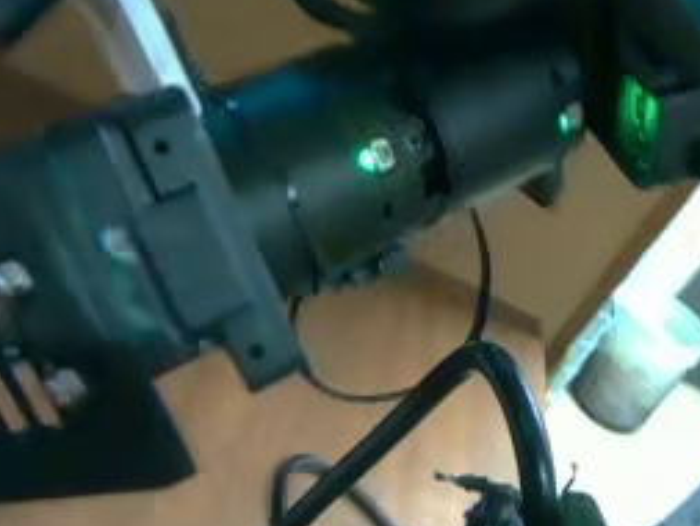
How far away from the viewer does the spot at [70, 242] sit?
164 millimeters from the camera.

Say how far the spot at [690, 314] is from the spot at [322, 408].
Estimated: 2006 millimeters.

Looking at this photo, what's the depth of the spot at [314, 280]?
About 230 millimeters.

